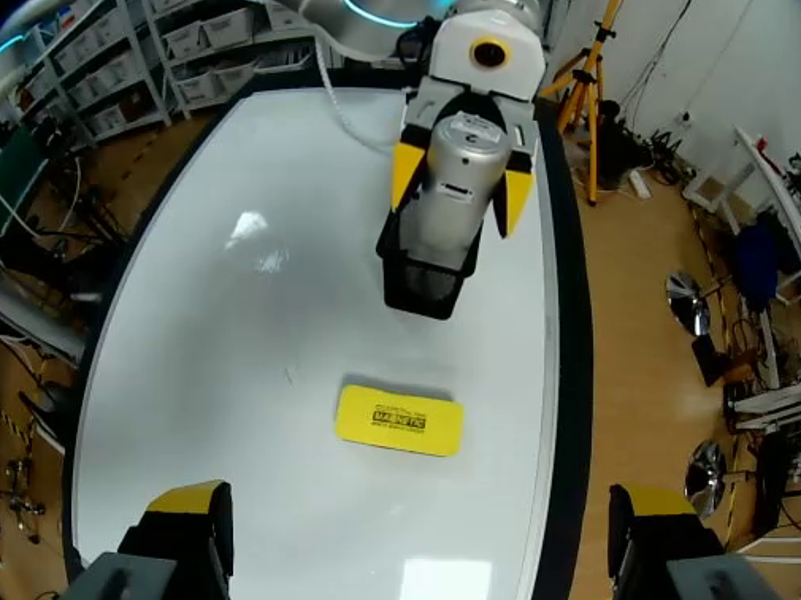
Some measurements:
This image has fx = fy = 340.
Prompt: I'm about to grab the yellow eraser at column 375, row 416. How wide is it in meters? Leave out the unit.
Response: 0.047

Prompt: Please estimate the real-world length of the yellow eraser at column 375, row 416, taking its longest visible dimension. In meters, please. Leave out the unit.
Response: 0.108

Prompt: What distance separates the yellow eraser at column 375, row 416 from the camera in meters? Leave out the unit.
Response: 0.283

